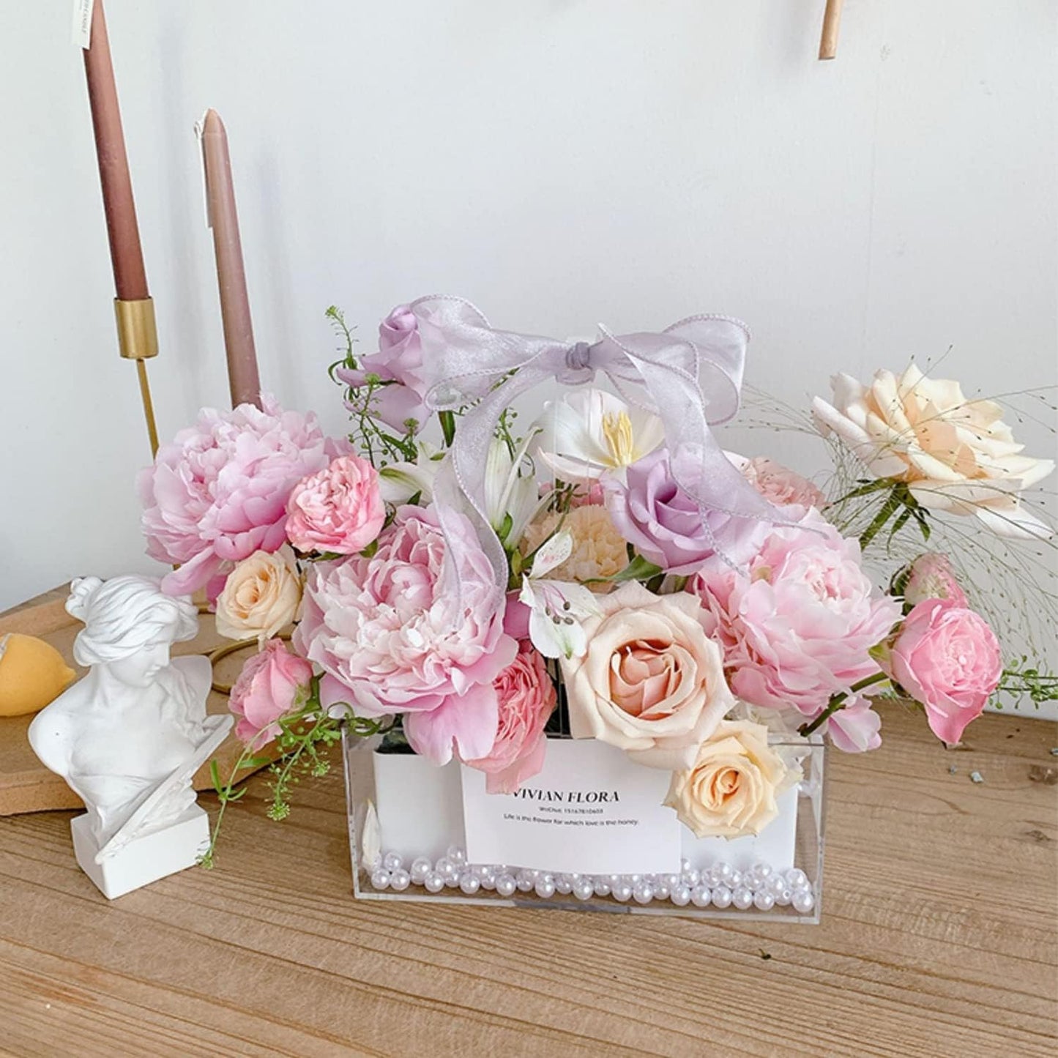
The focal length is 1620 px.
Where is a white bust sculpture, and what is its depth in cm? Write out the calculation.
Location: (130, 718)
Endpoints: (127, 889), (133, 575)
Size in the image = sqrt((133 - 127)^2 + (889 - 575)^2) = 314 px
Actual size: about 14.3 cm
Depth = focal length * actual size / size in the image = 1620 * 14.3 / 314 = 73.8 cm
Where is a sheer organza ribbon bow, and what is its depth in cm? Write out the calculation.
Location: (632, 368)
Endpoints: (428, 384), (736, 409)
Size in the image = sqrt((736 - 428)^2 + (409 - 384)^2) = 309 px
Actual size: about 12.7 cm
Depth = focal length * actual size / size in the image = 1620 * 12.7 / 309 = 66.6 cm
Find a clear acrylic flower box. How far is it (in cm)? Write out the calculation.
Location: (694, 882)
Endpoints: (351, 819), (821, 861)
Size in the image = sqrt((821 - 351)^2 + (861 - 819)^2) = 472 px
Actual size: about 20.9 cm
Depth = focal length * actual size / size in the image = 1620 * 20.9 / 472 = 71.7 cm
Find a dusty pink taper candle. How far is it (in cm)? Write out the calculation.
Location: (230, 264)
Endpoints: (211, 110), (244, 402)
Size in the image = sqrt((244 - 211)^2 + (402 - 110)^2) = 294 px
Actual size: about 16.0 cm
Depth = focal length * actual size / size in the image = 1620 * 16.0 / 294 = 88.2 cm
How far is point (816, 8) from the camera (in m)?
0.82
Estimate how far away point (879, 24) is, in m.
0.81
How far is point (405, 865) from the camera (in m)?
0.73
